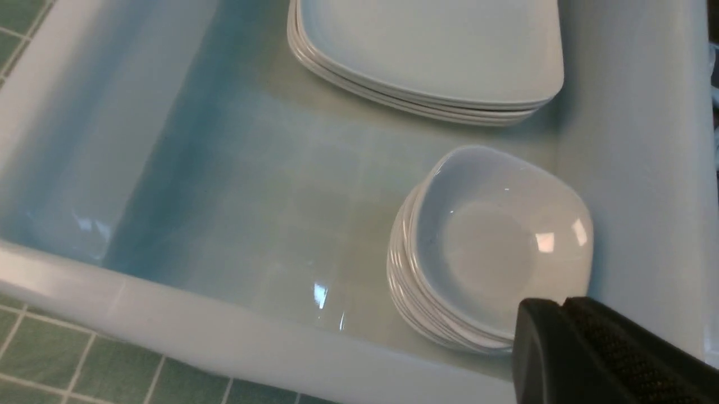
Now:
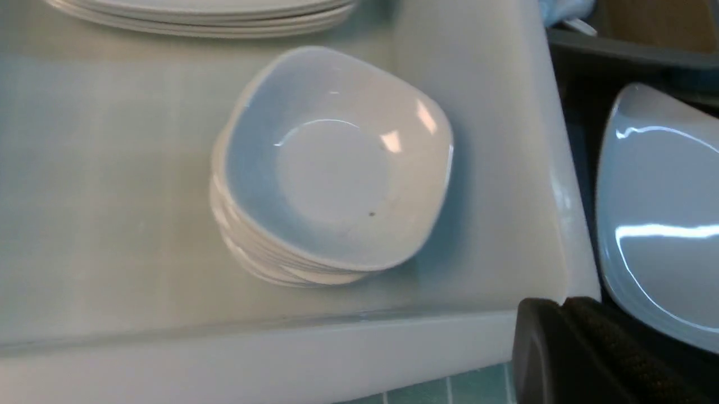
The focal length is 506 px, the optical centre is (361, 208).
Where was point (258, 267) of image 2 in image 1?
[412, 311]
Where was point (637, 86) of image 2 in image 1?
out of view
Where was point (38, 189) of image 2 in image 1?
[254, 194]
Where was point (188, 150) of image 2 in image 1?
[370, 197]
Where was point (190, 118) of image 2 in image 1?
[378, 171]
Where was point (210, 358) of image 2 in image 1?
[391, 367]
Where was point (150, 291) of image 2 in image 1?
[311, 302]
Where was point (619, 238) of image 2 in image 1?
out of view
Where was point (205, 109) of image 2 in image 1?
[392, 168]
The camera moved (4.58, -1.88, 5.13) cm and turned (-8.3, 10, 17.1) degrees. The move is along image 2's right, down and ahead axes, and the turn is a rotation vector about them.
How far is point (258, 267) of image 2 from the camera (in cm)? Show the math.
In image 1: (412, 311)
Lens distortion: small
Without the rotation = (412, 311) rotated by (8.3, -10, -17.1) degrees = (341, 231)
Parallax in x = 341 - 258 = 83 px
Pixels from centre = 341 - 361 = -20 px
Depth = (focal length · move right - pixels from centre · move ahead) / parallax = (506 · 4.58 - (-20) · 5.13) / 83 = (2317.48 - (-102.6)) / 83 = 2420.08 / 83 = 29.2 cm
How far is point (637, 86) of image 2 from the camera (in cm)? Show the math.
In image 1: out of view, so can't triangulate
Depth by eye ≈ 48.9 cm
